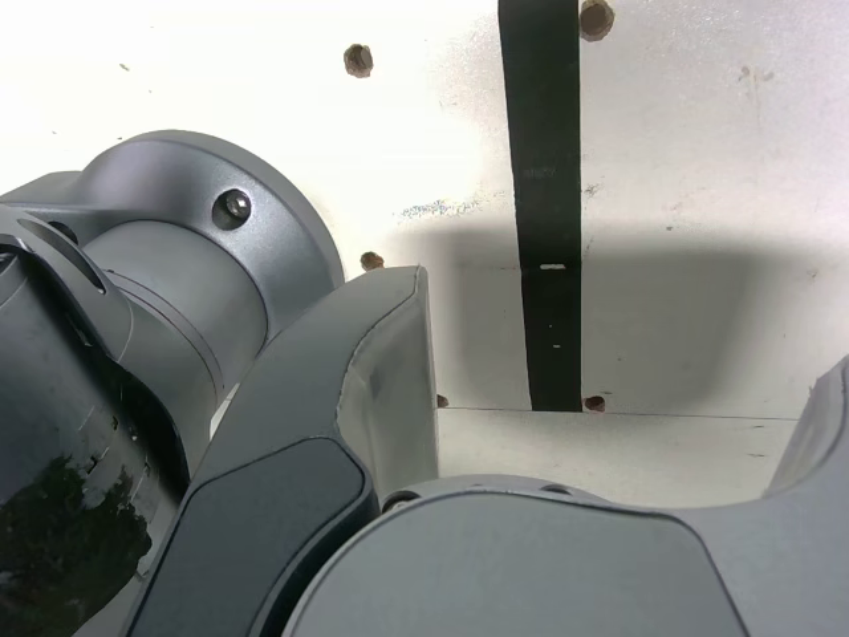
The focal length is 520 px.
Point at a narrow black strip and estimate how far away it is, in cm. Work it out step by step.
Pixel: (544, 199)
Edge pixels: (515, 206), (579, 205)
Apparent span = √((579 - 515)² + (206 - 205)²) = 64 px
Physical span ≈ 2.0 cm
Distance from the camera = focal length · physical span / apparent span = 520 · 2.0 / 64 = 16.2 cm
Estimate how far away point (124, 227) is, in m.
0.163
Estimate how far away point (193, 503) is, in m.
0.069
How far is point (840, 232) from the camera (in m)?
0.149
